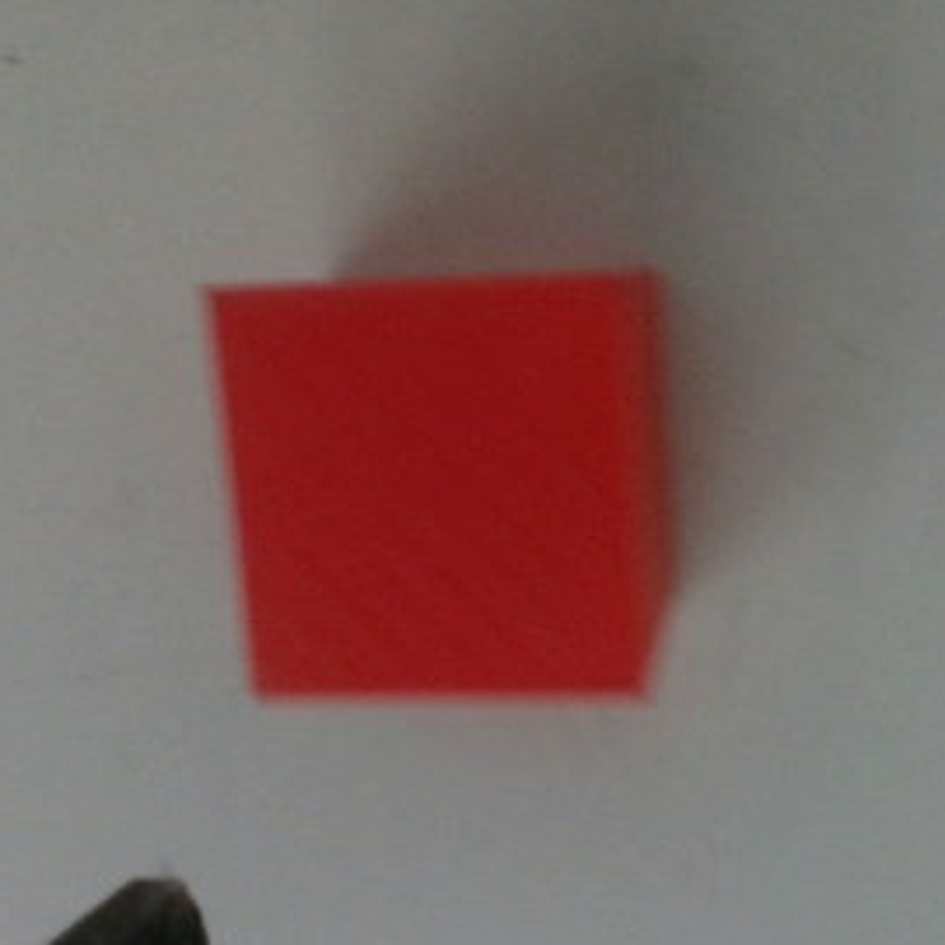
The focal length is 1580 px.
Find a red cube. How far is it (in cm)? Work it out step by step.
Pixel: (435, 484)
Endpoints: (435, 277), (450, 696)
Apparent size = √((450 − 435)² + (696 − 277)²) = 419 px
True size ≈ 4.8 cm
Distance from the camera = focal length × true size / apparent size = 1580 × 4.8 / 419 = 18.1 cm
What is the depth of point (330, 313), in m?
0.17
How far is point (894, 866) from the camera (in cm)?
24.0
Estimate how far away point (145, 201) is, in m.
0.23
